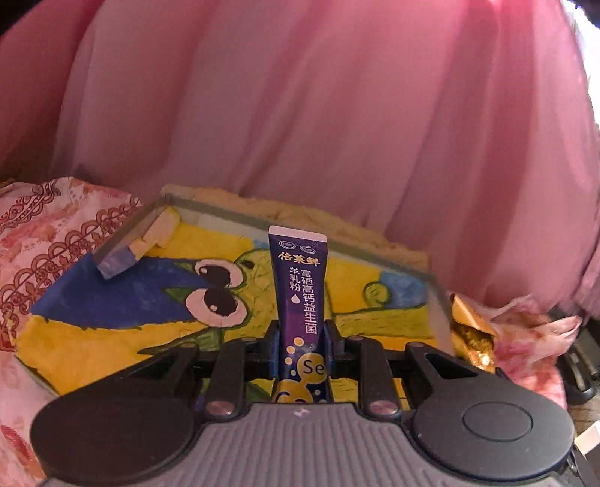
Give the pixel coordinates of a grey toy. I can't see the grey toy here.
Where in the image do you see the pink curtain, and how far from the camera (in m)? x=300, y=113, 0.355 meters
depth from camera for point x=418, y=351 0.090 meters.
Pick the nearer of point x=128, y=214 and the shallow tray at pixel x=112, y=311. The shallow tray at pixel x=112, y=311, it seems.
